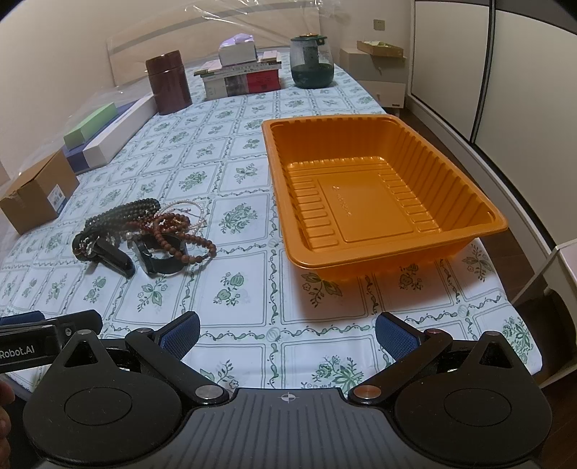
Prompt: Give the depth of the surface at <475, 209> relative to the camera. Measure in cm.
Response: 22.0 cm, roughly.

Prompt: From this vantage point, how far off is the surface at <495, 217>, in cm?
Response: 19.3 cm or so.

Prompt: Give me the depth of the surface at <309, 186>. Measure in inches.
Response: 13.3 in.

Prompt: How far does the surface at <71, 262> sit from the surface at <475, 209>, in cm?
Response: About 50.2 cm.

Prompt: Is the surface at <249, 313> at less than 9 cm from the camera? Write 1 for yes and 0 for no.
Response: 0

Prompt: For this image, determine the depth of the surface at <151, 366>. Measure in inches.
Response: About 2.5 in from the camera.

